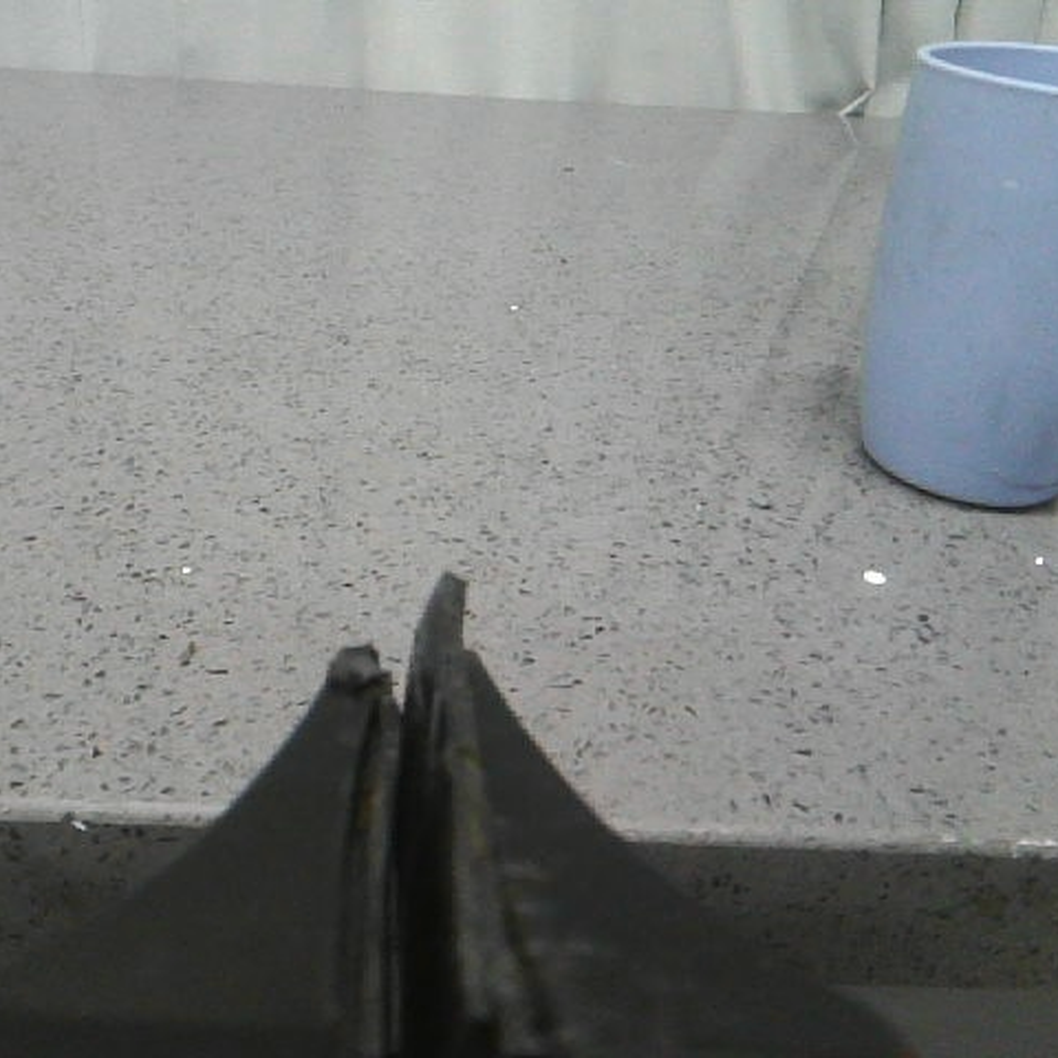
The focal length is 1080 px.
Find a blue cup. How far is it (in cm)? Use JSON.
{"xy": [992, 364], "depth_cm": 26.3}
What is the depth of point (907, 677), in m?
0.224
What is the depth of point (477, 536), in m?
0.262
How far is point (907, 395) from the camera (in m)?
0.284
